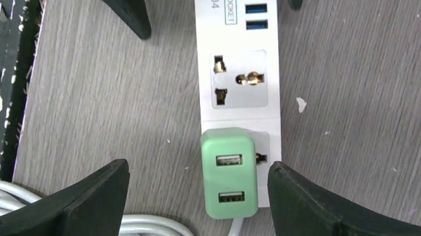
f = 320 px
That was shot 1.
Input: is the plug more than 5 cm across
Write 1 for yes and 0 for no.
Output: 0
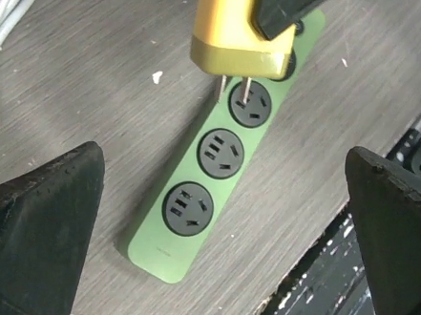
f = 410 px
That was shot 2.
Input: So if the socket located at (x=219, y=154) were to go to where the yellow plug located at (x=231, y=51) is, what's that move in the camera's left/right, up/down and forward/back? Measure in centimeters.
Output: right 0.8, up 5.8, back 12.3
